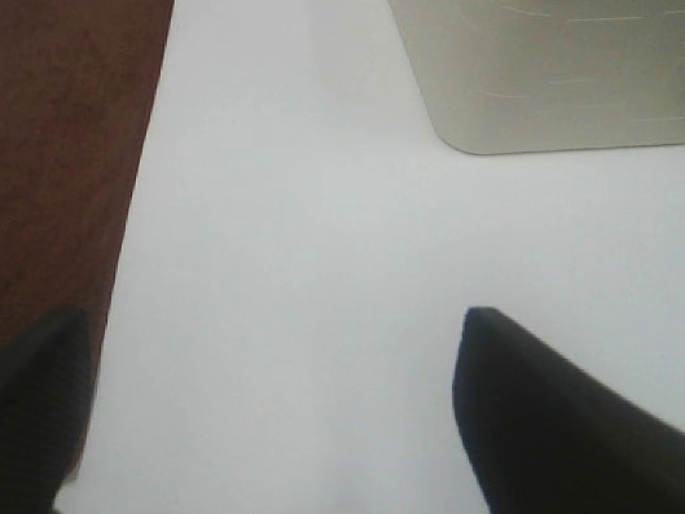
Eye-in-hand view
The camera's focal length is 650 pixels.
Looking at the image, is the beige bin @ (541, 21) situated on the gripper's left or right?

Right

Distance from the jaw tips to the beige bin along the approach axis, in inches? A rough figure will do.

Approx. 11 inches

